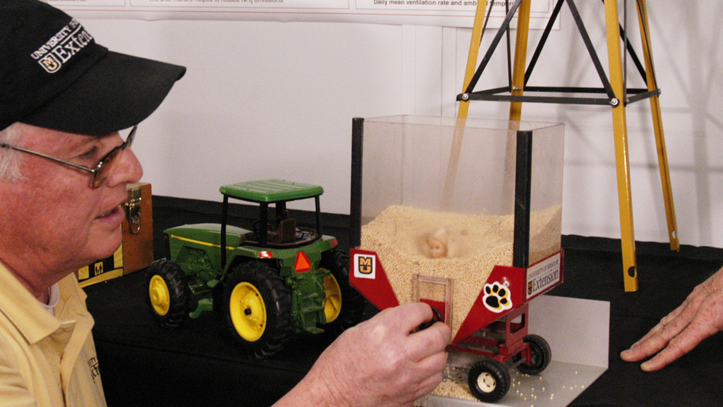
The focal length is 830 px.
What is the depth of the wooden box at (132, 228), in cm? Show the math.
Opposite edges: (148, 183), (83, 287)
Physical size ≈ 26.2 cm
Apparent size = √((148 - 83)² + (287 - 183)²) = 123 px
Distance = focal length × physical size / apparent size = 830 × 26.2 / 123 = 176.8 cm
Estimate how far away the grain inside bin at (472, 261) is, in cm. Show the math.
Opposite edges: (359, 246), (558, 248)
Physical size ≈ 28.1 cm
Apparent size = √((558 - 359)² + (248 - 246)²) = 199 px
Distance = focal length × physical size / apparent size = 830 × 28.1 / 199 = 117.2 cm
